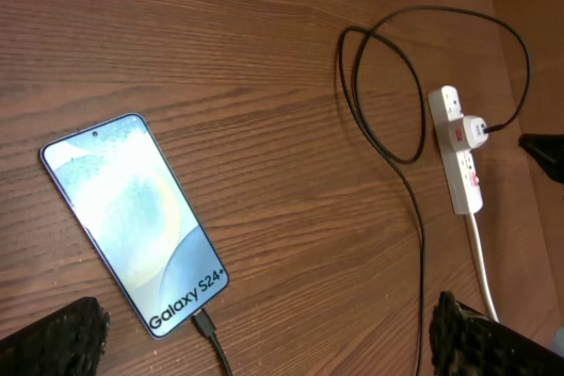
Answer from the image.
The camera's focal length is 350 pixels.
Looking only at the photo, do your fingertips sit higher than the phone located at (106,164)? no
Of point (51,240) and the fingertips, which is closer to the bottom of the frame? the fingertips
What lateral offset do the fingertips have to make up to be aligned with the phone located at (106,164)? 118 millimeters left
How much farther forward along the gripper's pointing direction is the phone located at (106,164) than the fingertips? approx. 159 millimeters
